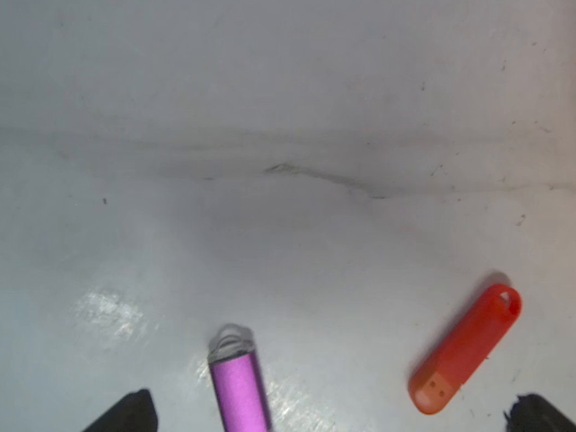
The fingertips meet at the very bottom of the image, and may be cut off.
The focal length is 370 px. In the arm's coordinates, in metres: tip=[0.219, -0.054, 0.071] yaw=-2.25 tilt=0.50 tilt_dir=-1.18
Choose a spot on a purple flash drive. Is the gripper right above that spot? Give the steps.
Purple flash drive: pixel (234, 359)
Spot straight below the gripper: (304, 333)
Error right in the image ~ -0.027 m
Error up in the image ~ -0.005 m
Image right, in the arm's axes = (cos(yaw), sin(yaw)) = (cos(-2.25), sin(-2.25)) = (-0.628, -0.778)
Image up, in the arm's axes = (-sin(yaw), cos(yaw)) = (0.778, -0.628)
Move = error right * image right + error up * image up = -0.027 * (-0.628, -0.778) + (-0.005) * (0.778, -0.628) = (0.013, 0.024) m
Goal = tip + move = (0.219, -0.054) + (0.013, 0.024) = (0.232, -0.030) m
Distance to move = sqrt(0.013**2 + 0.024**2) = 0.027 m
Lined up (within 0.02 m)? 0.027 >= 0.02, so no
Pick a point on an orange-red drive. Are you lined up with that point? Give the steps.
Orange-red drive: pixel (464, 348)
Spot straight below the gripper: (304, 333)
Error right in the image ~ 0.068 m
Error up in the image ~ -0.009 m
Image right, in the arm's axes = (cos(yaw), sin(yaw)) = (cos(-2.25), sin(-2.25)) = (-0.628, -0.778)
Image up, in the arm's axes = (-sin(yaw), cos(yaw)) = (0.778, -0.628)
Move = error right * image right + error up * image up = 0.068 * (-0.628, -0.778) + (-0.009) * (0.778, -0.628) = (-0.050, -0.047) m
Goal = tip + move = (0.219, -0.054) + (-0.050, -0.047) = (0.169, -0.101) m
Distance to move = sqrt((-0.050)**2 + (-0.047)**2) = 0.069 m
Lined up (within 0.02 m)? 0.069 >= 0.02, so no
